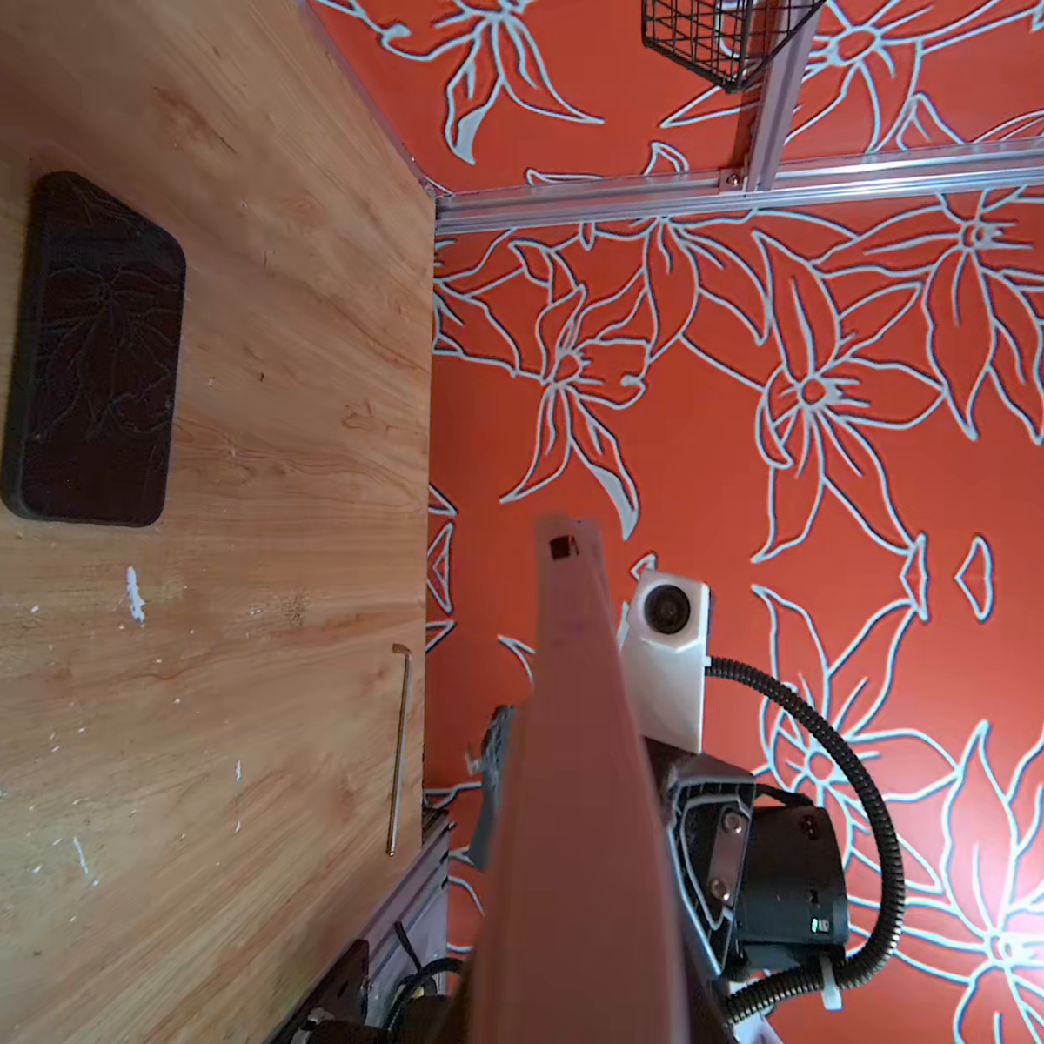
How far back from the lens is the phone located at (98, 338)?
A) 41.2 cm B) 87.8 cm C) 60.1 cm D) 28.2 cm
D)
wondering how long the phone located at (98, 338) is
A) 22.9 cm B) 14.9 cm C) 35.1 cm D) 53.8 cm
B)
